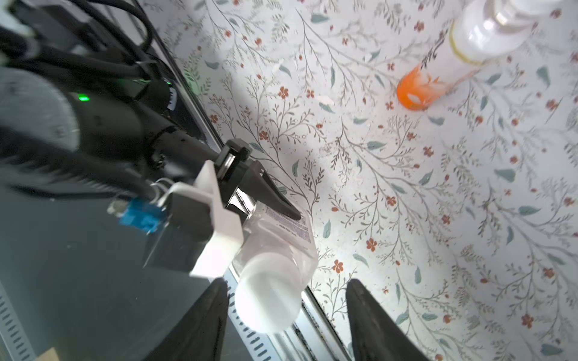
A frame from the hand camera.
For the white cap at 268,294, the width is 37mm.
The distance between the lens and the white cap at 268,294 is 115mm.
